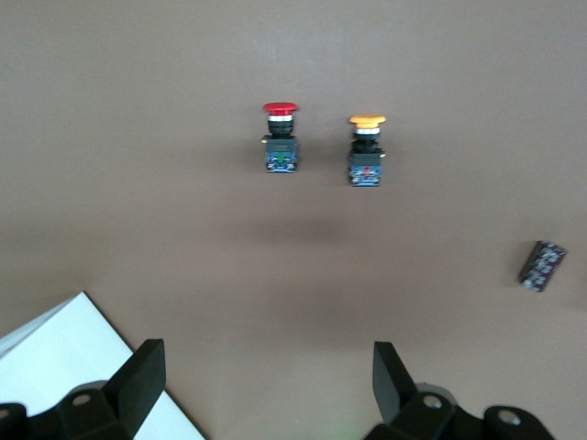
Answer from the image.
From where the camera sits, does the spot at <182, 155> lie nearer than the spot at <460, 356>?
yes

Give me the depth of the spot at <533, 227>. Give it in cm. Tell me briefly.
It's about 45.4 cm away.

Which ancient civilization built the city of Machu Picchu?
The Inca civilization built Machu Picchu.

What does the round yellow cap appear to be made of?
Plastic

Estimate how far from the lens the small dark component @ <540, 267> is. Give it in cm. Tell me briefly.
44.8 cm.

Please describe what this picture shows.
The picture shows a few small components lying on a plain grey-brown surface, with a white angular object at the lower left and black gripper parts along the bottom edge.

which is deeper the spot at <195, 102> or the spot at <558, 375>
Tell me briefly.
The spot at <558, 375> is the farther one.

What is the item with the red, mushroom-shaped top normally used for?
Pressing to operate a switch

